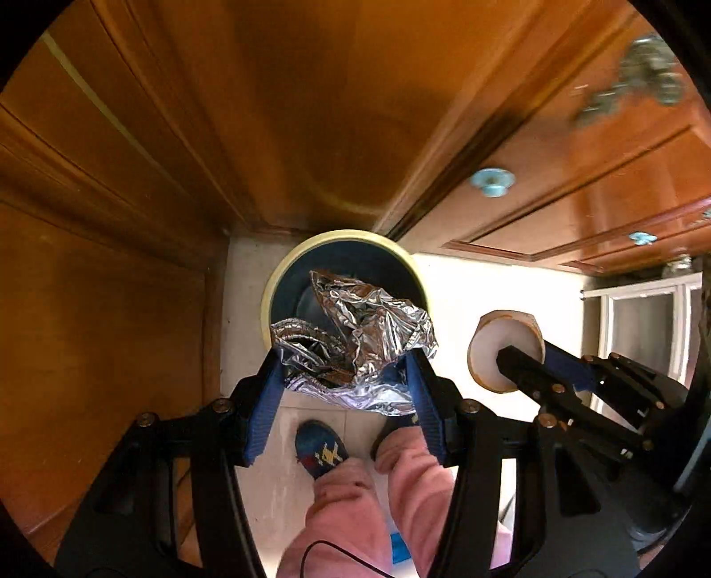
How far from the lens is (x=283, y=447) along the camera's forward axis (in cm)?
53.5

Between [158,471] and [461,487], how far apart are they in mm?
77

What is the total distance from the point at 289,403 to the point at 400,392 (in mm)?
499

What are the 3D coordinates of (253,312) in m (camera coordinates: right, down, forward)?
(-0.214, 0.057, 0.567)

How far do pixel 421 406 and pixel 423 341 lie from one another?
0.131 feet

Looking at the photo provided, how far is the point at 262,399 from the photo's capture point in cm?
8.1

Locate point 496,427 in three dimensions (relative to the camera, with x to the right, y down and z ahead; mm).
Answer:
(40, 39, 61)

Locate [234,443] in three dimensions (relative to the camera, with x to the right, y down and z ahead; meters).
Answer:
(-0.033, 0.044, 0.062)

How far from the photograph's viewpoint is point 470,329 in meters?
0.606

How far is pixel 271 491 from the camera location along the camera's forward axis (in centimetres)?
51.1

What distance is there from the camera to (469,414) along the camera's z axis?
0.225 feet

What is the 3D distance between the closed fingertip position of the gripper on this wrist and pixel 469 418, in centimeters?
7.2

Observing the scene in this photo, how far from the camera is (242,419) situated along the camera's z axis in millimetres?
70

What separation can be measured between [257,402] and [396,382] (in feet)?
0.223

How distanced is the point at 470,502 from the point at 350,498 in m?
0.516

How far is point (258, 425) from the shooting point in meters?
0.074

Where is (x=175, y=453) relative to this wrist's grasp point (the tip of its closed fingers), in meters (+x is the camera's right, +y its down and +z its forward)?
(-0.052, 0.015, -0.073)

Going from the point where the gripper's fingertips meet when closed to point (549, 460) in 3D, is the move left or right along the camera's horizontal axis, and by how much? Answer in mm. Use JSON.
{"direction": "right", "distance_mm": 51}

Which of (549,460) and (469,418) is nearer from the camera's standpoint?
(549,460)

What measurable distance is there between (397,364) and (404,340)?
0.038 ft

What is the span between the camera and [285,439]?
539 millimetres

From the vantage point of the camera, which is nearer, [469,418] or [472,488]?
[472,488]

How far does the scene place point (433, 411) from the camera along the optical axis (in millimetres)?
78
